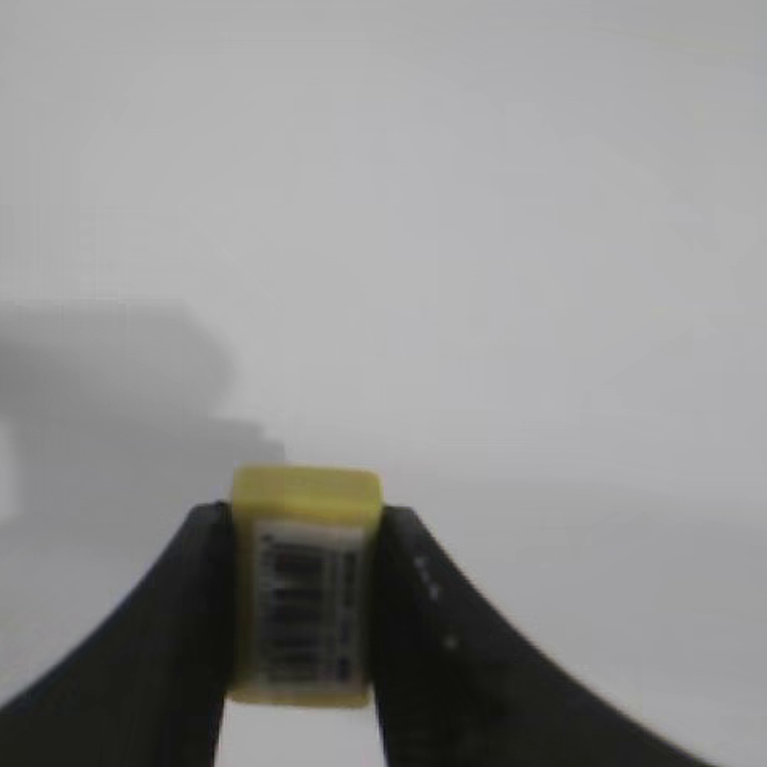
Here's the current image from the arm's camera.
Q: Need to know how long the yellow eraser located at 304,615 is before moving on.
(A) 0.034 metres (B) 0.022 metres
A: A
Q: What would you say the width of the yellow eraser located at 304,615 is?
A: 0.018 metres
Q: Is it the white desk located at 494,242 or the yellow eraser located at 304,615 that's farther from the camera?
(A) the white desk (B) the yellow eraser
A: A
